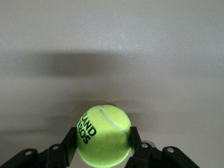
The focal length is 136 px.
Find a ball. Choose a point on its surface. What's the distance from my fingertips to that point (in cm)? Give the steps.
Where the fingertips would meet: pixel (103, 133), depth ≈ 16.4 cm
Ball: pixel (103, 136), depth ≈ 13.1 cm
Ahead = object depth − fingertip depth = 13.1 − 16.4 = -3.3 cm
Right of the fingertips ≈ 0.2 cm
Down from the fingertips ≈ -0.9 cm
Total distance = √(ahead² + right² + down²) = √((-3.3)² + 0.2² + (-0.9)²) = 3.4 cm
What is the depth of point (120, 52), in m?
0.170
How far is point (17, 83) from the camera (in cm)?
16.7
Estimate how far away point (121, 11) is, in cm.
16.0
